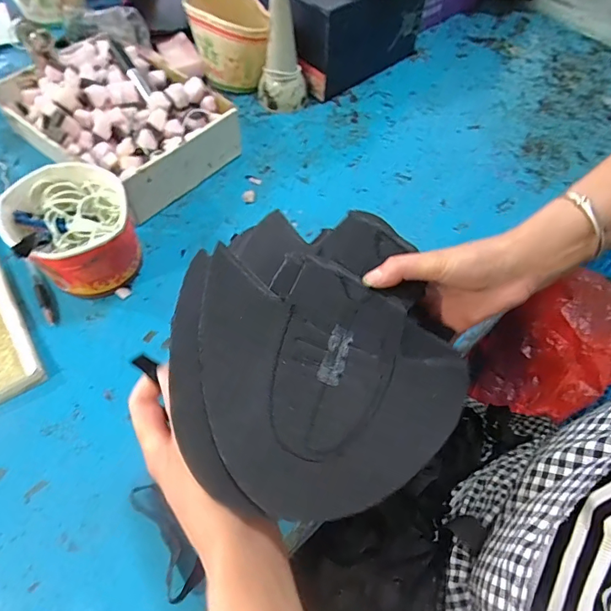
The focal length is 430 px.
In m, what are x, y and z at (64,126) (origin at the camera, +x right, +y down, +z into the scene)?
(-0.276, -0.201, 0.529)

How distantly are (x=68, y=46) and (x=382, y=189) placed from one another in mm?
472

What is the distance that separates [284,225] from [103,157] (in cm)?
28.7

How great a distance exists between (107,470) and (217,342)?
190 millimetres

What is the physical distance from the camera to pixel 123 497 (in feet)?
1.16

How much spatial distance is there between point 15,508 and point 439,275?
399mm

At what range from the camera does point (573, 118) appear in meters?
0.68

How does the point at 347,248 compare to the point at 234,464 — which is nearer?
the point at 234,464

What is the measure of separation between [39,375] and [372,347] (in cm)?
31.8

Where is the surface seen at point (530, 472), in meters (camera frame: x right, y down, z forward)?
(0.156, 0.116, 0.283)

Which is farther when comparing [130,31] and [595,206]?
[130,31]

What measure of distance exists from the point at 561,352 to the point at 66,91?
2.858 ft

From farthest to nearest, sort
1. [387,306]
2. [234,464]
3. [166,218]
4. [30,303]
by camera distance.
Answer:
[166,218] > [30,303] > [387,306] > [234,464]

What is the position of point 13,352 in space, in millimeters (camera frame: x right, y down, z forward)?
(-285, 49, 428)

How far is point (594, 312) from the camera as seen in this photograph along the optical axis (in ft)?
2.52

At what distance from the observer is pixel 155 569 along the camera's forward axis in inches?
12.83

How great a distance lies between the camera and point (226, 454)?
0.796 ft

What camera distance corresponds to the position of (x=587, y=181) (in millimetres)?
322

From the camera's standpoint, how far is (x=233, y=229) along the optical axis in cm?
52.8

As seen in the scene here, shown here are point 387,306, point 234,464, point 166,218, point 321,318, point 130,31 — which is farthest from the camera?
point 130,31

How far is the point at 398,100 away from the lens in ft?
2.23

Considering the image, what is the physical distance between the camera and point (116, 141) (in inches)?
21.75

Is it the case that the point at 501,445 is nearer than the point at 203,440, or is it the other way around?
the point at 203,440
